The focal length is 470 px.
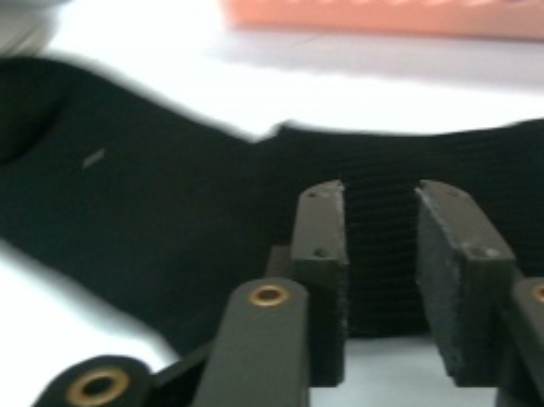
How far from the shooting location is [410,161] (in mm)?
145

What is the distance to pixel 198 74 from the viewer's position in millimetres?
217

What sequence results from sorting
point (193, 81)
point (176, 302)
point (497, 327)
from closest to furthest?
1. point (497, 327)
2. point (176, 302)
3. point (193, 81)

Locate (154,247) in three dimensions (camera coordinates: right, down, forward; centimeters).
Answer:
(-3.3, 1.3, 14.2)

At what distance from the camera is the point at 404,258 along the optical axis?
11.3 centimetres

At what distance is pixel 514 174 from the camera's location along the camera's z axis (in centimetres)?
13.5

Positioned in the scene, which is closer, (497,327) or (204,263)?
(497,327)

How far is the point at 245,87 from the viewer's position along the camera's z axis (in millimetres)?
203

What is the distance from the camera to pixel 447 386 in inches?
4.35

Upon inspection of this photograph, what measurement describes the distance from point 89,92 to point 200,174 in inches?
2.92

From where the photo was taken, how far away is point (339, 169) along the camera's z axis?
15.0cm

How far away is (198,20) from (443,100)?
0.138m

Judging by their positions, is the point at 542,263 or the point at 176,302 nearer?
the point at 542,263

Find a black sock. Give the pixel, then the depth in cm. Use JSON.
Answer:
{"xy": [157, 219], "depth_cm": 15.4}

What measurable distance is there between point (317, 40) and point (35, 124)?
12.1 centimetres

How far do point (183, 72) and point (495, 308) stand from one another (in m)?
0.185

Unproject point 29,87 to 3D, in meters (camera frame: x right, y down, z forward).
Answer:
(-0.099, -0.048, 0.211)

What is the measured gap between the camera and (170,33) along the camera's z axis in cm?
24.4
